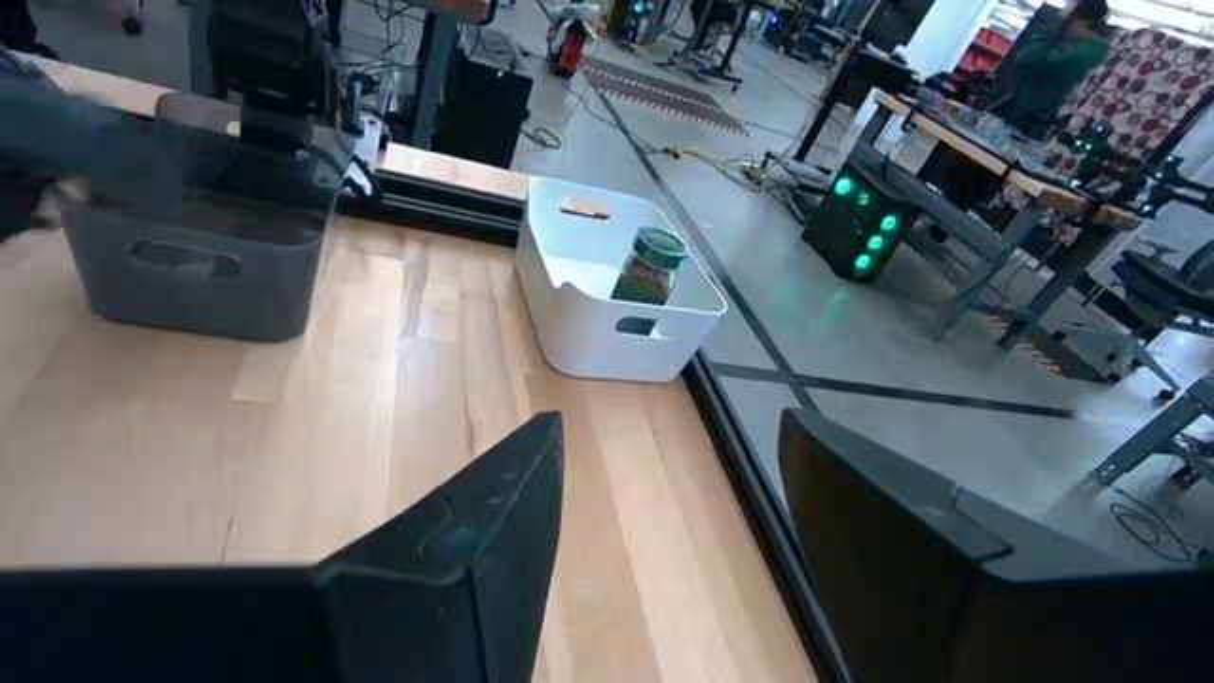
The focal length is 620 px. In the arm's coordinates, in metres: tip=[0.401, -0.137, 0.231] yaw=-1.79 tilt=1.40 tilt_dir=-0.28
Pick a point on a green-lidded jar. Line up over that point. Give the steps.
Green-lidded jar: at (659, 255)
Going straight down, the gripper lands: below the picture
Error right in the picture ≈ 0.065 m
Error up in the picture ≈ 0.353 m
Picture right, in the arm's axes = (cos(yaw), sin(yaw)) = (cos(-1.79), sin(-1.79)) = (-0.217, -0.976)
Picture up, in the arm's axes = (-sin(yaw), cos(yaw)) = (0.976, -0.217)
Move = error right × picture right + error up × picture up = 0.065 × (-0.217, -0.976) + 0.353 × (0.976, -0.217) = (0.330, -0.140) m
Target = tip + move = (0.401, -0.137) + (0.330, -0.140) = (0.731, -0.277) m
Length of the move = √(0.330² + (-0.140)²) = 0.358 m
Lined up to begin with (within 0.02 m)? 0.358 ≥ 0.02, so no
